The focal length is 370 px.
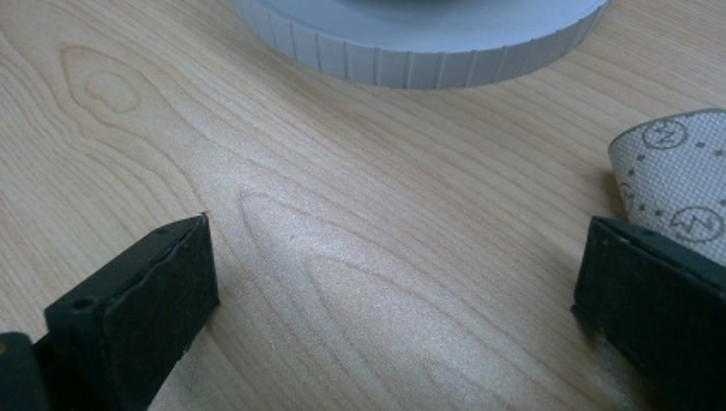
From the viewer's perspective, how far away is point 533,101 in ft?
0.406

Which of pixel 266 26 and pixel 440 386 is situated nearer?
pixel 440 386

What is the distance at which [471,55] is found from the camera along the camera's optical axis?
0.115 meters

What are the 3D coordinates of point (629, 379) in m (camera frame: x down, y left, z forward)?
(0.041, -0.062, 0.086)

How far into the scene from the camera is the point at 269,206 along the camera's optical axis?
10.7 centimetres

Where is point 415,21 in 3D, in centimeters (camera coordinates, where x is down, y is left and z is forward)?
(-6.0, -1.7, 12.2)

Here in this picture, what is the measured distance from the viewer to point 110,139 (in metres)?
0.118

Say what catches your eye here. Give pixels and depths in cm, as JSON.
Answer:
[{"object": "patterned cloth", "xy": [675, 184], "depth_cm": 8.5}]

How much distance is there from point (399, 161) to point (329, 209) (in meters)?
0.026

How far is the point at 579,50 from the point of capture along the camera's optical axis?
5.30 inches

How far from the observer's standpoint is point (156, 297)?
61 mm

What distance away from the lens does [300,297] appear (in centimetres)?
9.5

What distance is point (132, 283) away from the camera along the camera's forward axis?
5.6 cm

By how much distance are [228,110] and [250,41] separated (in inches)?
1.30

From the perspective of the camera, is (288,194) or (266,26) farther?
(266,26)

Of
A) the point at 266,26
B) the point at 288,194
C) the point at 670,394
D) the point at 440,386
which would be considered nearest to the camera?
the point at 670,394
